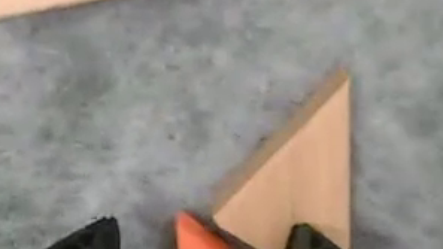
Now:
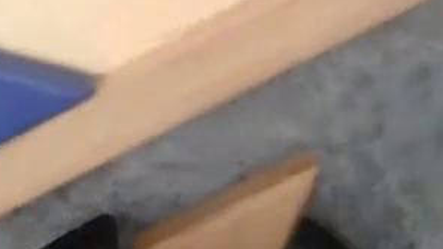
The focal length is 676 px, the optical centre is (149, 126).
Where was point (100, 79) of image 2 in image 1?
out of view
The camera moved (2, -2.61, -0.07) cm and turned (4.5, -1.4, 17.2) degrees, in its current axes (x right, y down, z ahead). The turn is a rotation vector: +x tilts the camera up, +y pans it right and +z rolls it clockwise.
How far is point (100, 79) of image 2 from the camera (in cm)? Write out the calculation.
Same point in image 1: out of view, so can't triangulate
Estimated depth ≈ 10.2 cm
